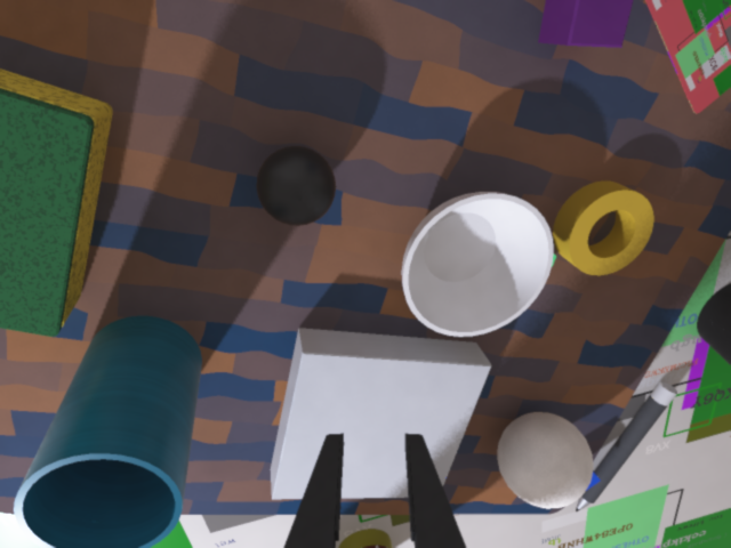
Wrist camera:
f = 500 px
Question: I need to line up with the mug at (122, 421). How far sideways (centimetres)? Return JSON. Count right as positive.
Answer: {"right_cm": -10.8}

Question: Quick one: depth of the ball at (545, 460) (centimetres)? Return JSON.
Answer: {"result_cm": 34.1}

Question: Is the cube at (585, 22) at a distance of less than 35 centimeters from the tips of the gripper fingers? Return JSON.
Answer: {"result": true}

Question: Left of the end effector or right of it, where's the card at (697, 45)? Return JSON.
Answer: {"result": "right"}

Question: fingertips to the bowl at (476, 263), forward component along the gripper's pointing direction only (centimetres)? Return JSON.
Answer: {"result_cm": 17.4}

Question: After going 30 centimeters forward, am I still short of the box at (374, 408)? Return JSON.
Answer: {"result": false}

